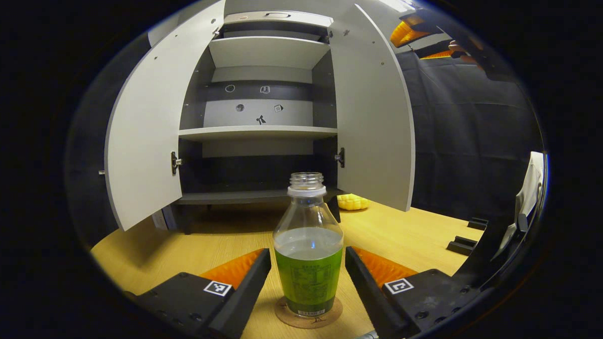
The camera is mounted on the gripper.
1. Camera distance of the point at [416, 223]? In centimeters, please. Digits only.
43.3
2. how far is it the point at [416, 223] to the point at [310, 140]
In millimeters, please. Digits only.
565
